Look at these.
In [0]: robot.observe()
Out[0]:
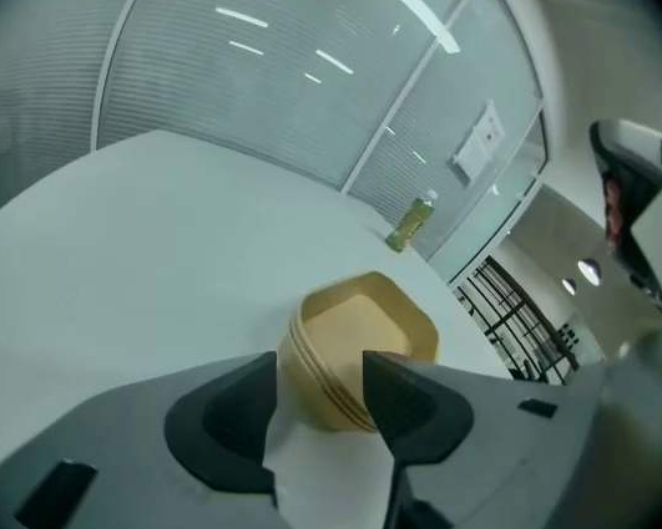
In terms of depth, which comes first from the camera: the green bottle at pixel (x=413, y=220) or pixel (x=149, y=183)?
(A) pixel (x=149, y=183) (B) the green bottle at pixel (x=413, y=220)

(A)

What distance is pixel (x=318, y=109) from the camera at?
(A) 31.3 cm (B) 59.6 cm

(B)

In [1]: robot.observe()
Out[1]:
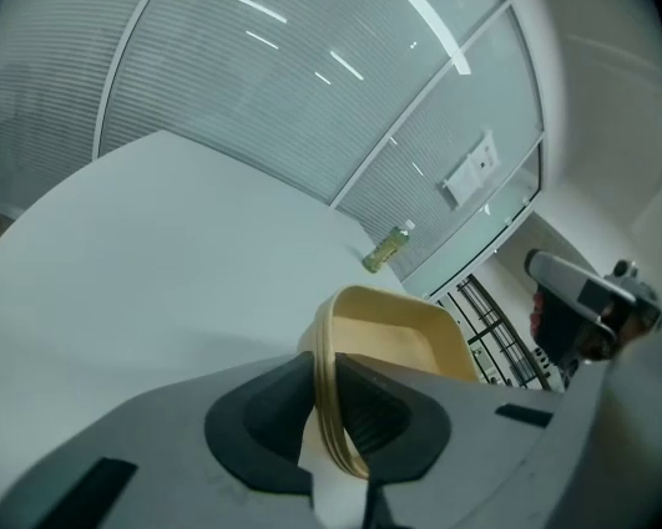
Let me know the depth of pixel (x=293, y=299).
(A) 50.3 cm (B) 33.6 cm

(B)

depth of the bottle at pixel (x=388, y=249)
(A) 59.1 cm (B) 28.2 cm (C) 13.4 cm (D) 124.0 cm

(A)

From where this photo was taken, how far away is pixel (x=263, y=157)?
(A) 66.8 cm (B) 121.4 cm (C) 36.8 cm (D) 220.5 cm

(A)

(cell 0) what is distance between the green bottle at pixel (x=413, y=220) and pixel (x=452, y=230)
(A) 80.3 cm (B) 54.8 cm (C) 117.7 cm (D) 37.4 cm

(C)

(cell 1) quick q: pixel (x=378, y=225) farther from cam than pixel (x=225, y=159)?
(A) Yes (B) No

(A)

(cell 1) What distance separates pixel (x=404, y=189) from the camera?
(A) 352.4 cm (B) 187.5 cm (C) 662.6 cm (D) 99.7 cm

(D)

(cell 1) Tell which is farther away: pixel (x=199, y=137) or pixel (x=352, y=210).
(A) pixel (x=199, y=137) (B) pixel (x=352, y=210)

(B)

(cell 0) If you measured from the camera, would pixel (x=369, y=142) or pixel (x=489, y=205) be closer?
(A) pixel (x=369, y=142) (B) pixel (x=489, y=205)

(A)

